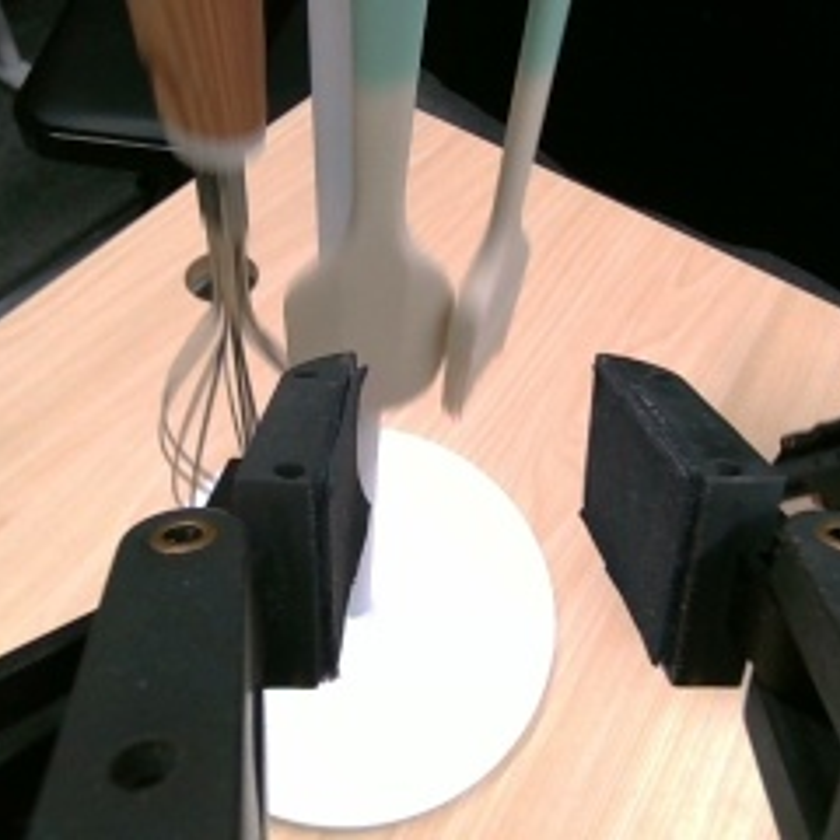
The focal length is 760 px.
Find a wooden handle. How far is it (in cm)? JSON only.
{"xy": [218, 110], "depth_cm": 12.3}
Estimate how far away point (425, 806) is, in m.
0.34
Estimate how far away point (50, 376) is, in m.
0.46
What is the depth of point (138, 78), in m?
0.98
